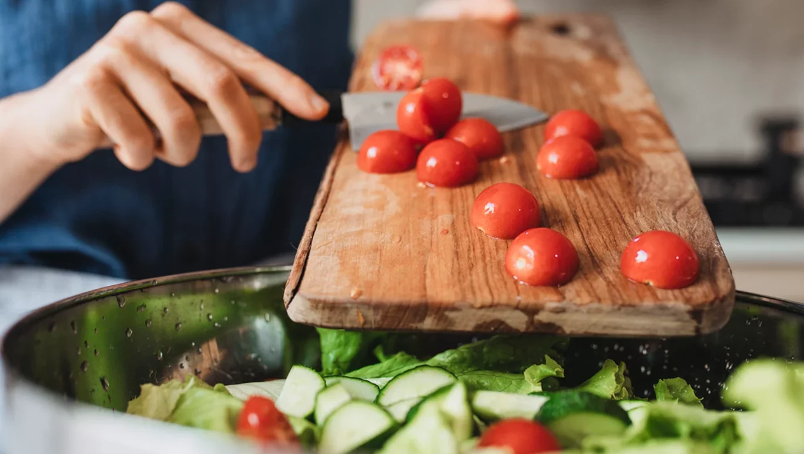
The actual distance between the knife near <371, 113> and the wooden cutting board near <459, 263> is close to 194 mm.
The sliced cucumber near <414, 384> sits 502 mm from the camera.
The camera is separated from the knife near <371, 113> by 710 mm.
